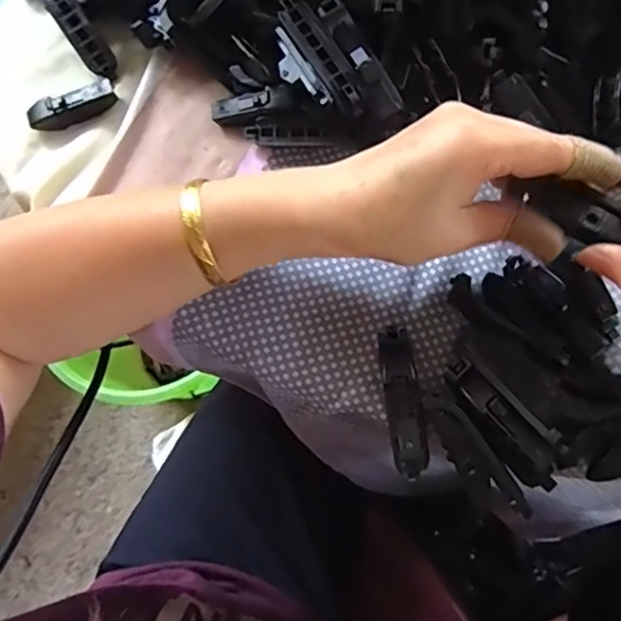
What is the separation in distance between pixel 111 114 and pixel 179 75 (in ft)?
0.16

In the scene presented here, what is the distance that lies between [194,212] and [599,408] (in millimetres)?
216

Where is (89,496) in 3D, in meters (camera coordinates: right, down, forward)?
(-0.389, 0.331, 1.121)

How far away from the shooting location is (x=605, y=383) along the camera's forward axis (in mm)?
271

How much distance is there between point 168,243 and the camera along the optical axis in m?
0.28

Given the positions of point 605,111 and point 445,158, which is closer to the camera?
point 445,158

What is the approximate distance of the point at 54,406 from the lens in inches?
45.77

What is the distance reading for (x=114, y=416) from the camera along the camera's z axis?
3.802ft

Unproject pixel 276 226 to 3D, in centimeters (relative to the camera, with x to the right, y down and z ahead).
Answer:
(-1.3, -3.8, 25.4)

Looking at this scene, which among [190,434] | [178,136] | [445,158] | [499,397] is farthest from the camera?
[190,434]

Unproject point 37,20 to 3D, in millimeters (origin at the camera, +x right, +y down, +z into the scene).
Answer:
(-181, -197, 400)

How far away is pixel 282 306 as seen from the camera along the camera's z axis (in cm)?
31.4

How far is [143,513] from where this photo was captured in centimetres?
56.6

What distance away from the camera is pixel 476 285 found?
30.3 centimetres

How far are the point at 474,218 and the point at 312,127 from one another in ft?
0.44

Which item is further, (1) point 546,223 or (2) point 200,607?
(2) point 200,607

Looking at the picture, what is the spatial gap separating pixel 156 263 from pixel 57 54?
0.652 ft

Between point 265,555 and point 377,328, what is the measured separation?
31.3cm

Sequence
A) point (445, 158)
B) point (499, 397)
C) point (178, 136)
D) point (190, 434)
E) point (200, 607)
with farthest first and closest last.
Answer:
point (190, 434) > point (200, 607) > point (178, 136) > point (499, 397) > point (445, 158)

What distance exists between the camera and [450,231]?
0.24 meters

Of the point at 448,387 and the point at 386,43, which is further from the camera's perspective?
the point at 386,43

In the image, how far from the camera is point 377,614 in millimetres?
548

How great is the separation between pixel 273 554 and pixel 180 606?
0.452ft
